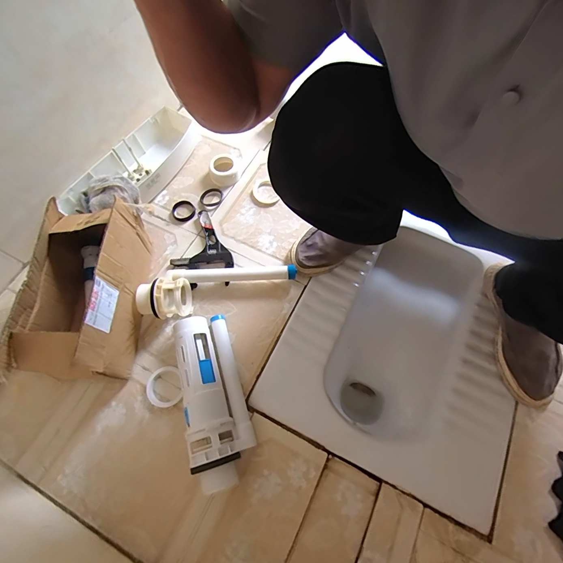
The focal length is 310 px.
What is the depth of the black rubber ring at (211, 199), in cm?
74.3
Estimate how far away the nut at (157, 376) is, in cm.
57.5
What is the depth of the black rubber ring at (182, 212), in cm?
73.1
